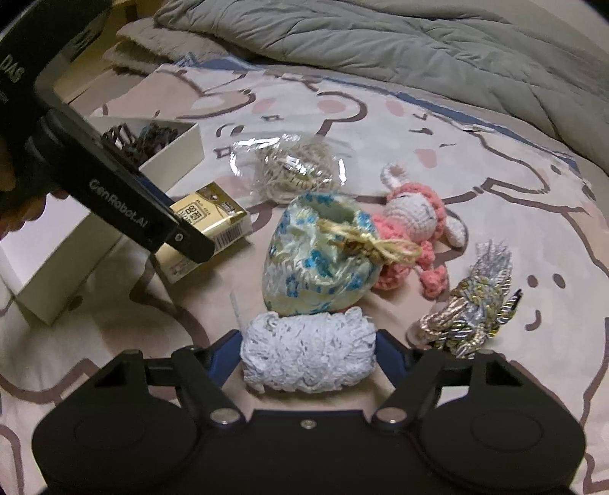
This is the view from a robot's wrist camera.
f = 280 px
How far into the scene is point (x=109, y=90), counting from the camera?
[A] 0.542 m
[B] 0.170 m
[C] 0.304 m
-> [A]
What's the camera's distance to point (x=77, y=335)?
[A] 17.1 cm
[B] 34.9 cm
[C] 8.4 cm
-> [A]
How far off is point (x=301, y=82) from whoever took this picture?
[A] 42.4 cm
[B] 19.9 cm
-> [A]
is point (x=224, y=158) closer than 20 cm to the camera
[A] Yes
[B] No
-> [B]
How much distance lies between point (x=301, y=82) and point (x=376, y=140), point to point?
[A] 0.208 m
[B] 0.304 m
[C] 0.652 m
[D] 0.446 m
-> [A]
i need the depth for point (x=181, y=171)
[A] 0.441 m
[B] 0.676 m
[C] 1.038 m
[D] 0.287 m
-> [D]
